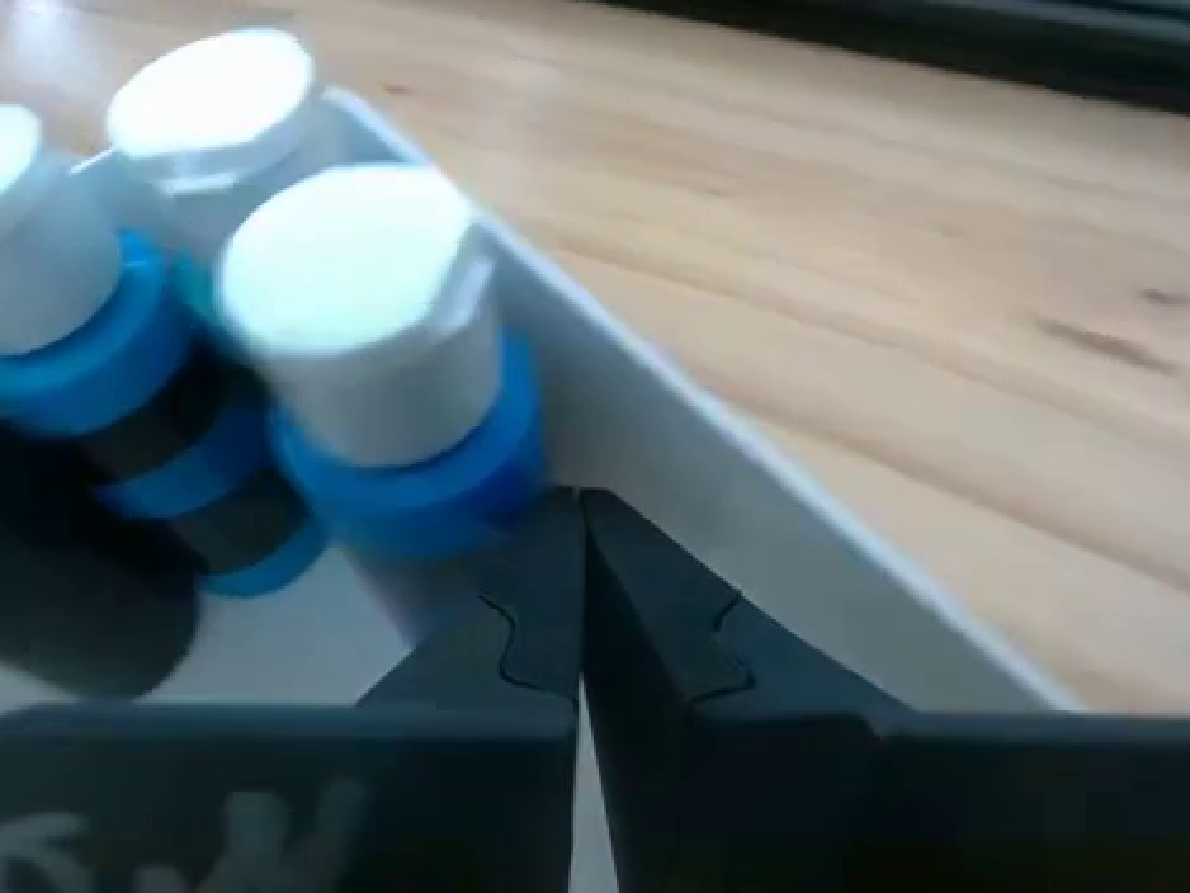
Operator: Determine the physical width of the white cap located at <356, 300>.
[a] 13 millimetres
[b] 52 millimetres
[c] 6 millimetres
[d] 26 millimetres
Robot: [d] 26 millimetres
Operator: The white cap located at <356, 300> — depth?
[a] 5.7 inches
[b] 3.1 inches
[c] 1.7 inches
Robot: [b] 3.1 inches
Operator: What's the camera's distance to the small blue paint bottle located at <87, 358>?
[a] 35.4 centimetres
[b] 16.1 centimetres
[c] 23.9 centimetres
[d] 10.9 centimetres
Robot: [d] 10.9 centimetres
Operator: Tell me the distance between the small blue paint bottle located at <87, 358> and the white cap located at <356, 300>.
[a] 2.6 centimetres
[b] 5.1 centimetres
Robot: [b] 5.1 centimetres
